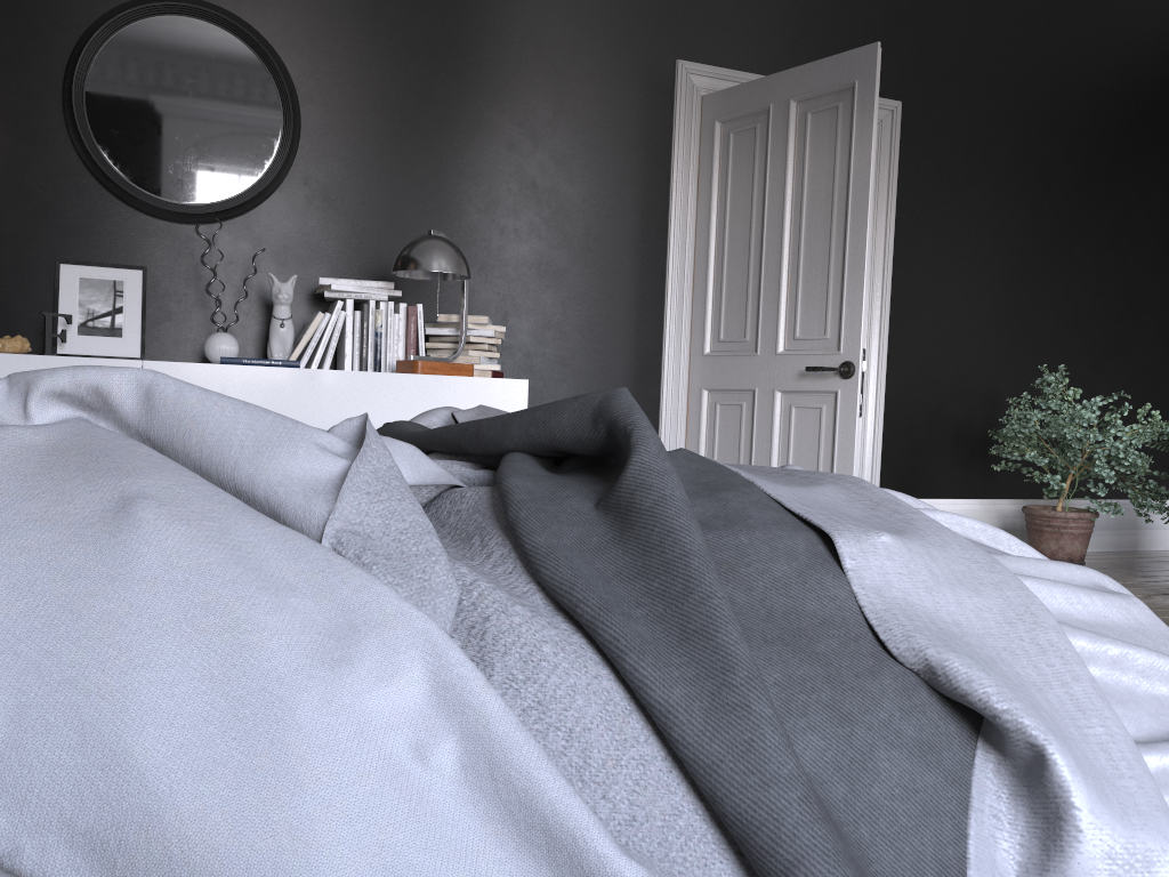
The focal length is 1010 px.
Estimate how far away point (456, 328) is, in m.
4.516
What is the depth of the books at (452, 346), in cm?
451.3
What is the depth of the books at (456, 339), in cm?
450.7
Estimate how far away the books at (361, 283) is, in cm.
434.8
